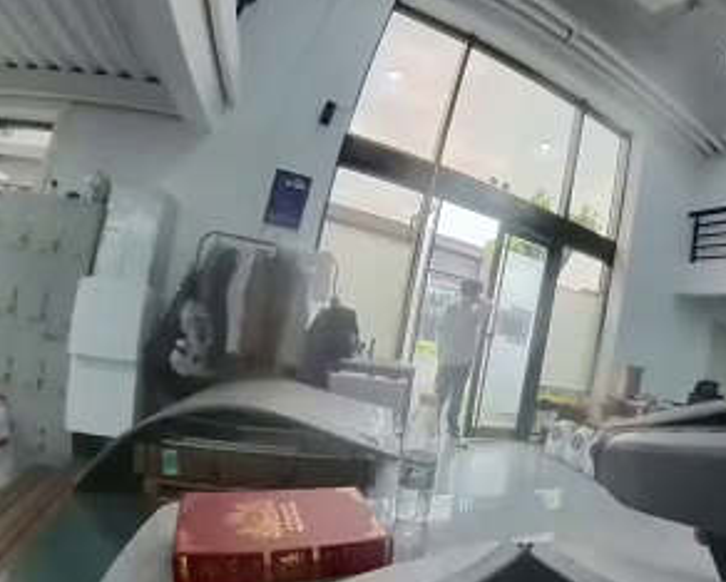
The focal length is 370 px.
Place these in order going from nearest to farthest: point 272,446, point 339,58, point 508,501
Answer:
point 508,501 → point 272,446 → point 339,58

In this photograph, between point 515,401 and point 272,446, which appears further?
point 515,401

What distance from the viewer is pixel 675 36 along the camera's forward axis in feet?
10.778

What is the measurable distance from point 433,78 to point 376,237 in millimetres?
1890

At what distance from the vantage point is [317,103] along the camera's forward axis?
3390mm

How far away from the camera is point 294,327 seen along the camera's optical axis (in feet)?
9.117

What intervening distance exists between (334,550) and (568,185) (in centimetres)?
471.1

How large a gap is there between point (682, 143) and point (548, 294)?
3.385 metres

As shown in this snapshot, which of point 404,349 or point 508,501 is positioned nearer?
point 508,501

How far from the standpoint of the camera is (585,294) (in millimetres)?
4045

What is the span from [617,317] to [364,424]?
3428 millimetres

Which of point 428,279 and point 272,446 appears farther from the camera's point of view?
point 428,279

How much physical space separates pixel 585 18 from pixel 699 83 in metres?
1.991

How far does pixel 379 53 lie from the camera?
3.832 m

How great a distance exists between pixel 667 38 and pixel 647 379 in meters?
4.539

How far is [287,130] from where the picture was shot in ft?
10.893

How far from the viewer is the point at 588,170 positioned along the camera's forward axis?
4200 millimetres

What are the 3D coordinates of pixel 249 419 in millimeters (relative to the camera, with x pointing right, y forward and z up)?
(-638, 2072, -664)

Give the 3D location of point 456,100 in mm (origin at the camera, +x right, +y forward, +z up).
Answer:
(874, 3927, 2095)

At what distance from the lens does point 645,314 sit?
12.291 feet

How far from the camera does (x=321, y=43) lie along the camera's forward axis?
3.429 metres

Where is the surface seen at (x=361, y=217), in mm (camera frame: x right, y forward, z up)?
(-25, 3733, 693)

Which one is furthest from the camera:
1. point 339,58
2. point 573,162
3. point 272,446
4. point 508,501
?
point 573,162
